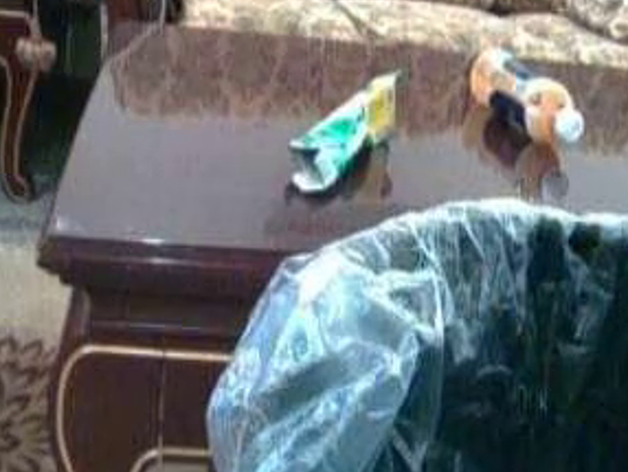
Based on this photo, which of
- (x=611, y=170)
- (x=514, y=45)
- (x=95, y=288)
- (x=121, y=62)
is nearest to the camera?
(x=95, y=288)

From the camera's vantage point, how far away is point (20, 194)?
192.9cm

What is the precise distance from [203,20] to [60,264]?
49.14 inches

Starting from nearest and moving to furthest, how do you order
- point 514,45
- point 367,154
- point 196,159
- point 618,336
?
point 618,336 < point 196,159 < point 367,154 < point 514,45

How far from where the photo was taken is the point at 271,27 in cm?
180.7

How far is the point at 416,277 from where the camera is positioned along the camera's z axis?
0.726ft

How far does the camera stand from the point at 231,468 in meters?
0.181

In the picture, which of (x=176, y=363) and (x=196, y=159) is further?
(x=196, y=159)

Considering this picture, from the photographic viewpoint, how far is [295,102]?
1.050 m

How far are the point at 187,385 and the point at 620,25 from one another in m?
1.795

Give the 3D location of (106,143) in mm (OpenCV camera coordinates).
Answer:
(-247, -83, 823)

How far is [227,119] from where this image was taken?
950 mm

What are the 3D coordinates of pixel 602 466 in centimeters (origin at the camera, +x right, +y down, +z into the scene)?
(10.2, 6.2, 26.9)

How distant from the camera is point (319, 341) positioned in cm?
18.3

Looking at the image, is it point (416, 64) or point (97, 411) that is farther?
point (416, 64)

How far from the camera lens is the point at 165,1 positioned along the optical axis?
69.63 inches

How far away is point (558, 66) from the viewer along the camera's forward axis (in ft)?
4.755

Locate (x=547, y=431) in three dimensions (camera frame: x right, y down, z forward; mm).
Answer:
(80, 52, 262)

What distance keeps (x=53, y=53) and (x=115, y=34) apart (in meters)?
0.592

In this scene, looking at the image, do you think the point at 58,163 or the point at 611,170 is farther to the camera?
the point at 58,163

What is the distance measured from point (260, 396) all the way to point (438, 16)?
6.548 feet

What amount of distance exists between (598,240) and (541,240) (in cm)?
2.2

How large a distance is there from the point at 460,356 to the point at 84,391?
0.559 meters
